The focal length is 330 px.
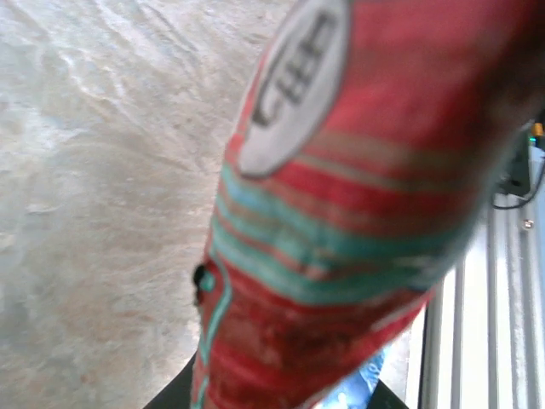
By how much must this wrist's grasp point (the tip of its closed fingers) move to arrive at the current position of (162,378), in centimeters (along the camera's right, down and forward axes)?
(-7.9, 8.9, 13.9)

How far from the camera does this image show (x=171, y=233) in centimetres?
27.8

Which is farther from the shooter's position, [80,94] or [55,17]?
[55,17]

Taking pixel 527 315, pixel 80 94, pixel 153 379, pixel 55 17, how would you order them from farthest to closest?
1. pixel 55 17
2. pixel 80 94
3. pixel 527 315
4. pixel 153 379

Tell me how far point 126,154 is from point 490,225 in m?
0.35

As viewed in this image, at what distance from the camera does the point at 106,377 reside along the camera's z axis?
0.759ft

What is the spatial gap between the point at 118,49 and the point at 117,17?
5.1cm

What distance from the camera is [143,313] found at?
0.824 ft

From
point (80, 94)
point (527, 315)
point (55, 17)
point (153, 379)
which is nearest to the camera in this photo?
point (153, 379)

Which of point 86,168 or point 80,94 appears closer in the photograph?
point 86,168

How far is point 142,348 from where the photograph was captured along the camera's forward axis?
24.1 cm

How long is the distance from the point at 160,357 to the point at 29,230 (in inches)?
5.87

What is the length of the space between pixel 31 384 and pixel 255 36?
384 mm

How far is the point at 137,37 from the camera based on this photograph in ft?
1.20

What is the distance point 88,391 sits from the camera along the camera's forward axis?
0.23 meters

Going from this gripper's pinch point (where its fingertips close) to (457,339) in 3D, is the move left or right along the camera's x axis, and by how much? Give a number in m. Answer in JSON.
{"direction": "right", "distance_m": 0.149}

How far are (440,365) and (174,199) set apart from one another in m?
0.25

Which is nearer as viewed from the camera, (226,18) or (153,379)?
(153,379)

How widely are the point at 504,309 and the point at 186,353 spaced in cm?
26.4

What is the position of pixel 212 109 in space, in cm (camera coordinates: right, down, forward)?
(-5.9, -9.7, 33.5)

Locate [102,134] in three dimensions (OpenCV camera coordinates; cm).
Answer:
(-15.8, -6.7, 31.1)

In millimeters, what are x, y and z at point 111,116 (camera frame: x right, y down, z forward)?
(-154, -86, 320)

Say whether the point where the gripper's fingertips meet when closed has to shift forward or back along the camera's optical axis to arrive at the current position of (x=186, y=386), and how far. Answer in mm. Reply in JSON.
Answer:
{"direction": "back", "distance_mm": 39}

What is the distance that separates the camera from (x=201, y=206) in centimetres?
29.1

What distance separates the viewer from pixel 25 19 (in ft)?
1.18

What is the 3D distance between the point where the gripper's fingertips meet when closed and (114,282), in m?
0.21

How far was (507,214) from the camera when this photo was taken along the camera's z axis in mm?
321
